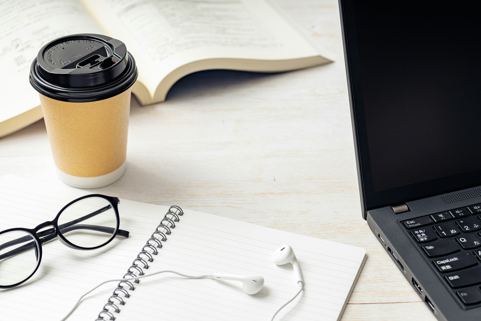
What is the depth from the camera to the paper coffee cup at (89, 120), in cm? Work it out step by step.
Edges: (82, 34), (82, 188)
Real size parallel to the image plane ~ 12.6 cm
Apparent size = 188 - 34 = 154 px
Focal length ~ 1080 px
Depth = focal length * real size / apparent size = 1080 * 12.6 / 154 = 88.4 cm
